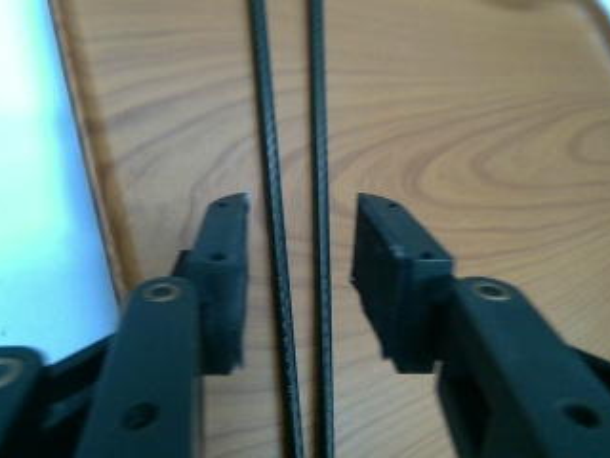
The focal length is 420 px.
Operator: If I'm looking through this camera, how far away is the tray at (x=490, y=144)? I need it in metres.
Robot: 0.225 m
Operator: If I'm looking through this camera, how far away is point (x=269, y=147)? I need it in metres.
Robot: 0.158 m
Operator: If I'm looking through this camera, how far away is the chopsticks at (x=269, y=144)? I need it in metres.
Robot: 0.158 m
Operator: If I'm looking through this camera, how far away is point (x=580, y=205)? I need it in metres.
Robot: 0.249 m
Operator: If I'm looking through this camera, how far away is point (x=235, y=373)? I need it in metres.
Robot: 0.129 m
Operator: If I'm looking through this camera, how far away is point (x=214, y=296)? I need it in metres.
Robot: 0.077 m
